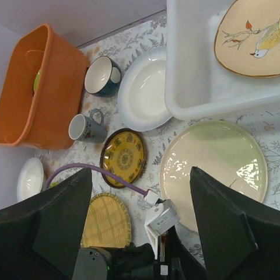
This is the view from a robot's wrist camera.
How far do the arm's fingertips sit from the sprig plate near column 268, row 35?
Approximately 40.3 centimeters.
